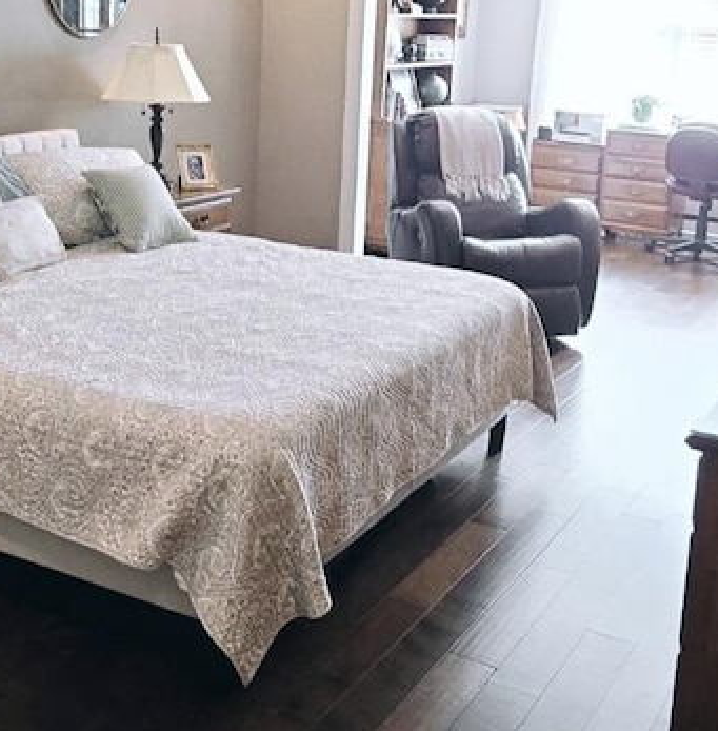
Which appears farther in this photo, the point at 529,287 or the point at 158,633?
the point at 529,287

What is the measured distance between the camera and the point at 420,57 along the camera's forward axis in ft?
25.4

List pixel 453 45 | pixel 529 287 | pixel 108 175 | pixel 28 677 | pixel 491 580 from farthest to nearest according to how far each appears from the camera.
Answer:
pixel 453 45
pixel 529 287
pixel 108 175
pixel 491 580
pixel 28 677

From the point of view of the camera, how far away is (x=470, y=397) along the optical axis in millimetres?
3681

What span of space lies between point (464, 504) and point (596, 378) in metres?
1.58

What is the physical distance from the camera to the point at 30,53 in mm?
4615

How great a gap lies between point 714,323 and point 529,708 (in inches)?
152

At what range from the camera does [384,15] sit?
276 inches

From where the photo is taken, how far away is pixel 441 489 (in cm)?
400

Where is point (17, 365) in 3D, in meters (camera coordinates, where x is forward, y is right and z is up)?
(2.93, -0.85, 0.00)

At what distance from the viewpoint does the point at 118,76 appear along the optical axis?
4859 millimetres

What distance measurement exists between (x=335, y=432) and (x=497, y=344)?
1125mm

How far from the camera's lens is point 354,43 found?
19.2ft

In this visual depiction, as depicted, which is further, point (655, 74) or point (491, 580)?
point (655, 74)

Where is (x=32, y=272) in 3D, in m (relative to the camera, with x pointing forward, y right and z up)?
(3.82, -1.07, 0.30)

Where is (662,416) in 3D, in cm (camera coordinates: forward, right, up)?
(482, 117, -19)

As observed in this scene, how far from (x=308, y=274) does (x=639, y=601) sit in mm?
1460

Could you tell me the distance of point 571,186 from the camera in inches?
330

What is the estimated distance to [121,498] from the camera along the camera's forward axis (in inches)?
106

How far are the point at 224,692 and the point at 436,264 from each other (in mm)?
2941

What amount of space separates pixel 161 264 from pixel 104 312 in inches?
25.6

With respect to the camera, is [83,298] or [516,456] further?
[516,456]

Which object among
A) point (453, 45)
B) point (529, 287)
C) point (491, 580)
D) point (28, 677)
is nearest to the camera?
point (28, 677)
